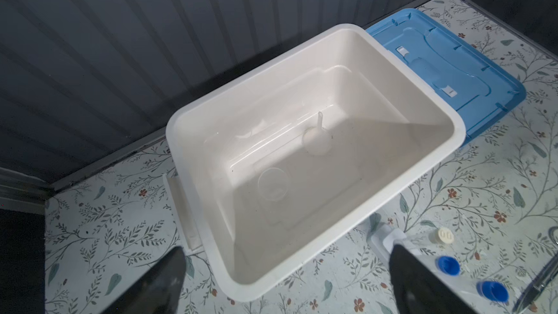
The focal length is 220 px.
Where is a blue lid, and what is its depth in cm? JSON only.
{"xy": [471, 83], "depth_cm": 47.9}
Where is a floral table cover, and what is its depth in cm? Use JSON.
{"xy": [514, 185], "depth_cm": 38.7}
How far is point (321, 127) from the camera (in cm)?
46.1
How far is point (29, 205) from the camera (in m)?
0.44
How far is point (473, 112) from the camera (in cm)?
44.8
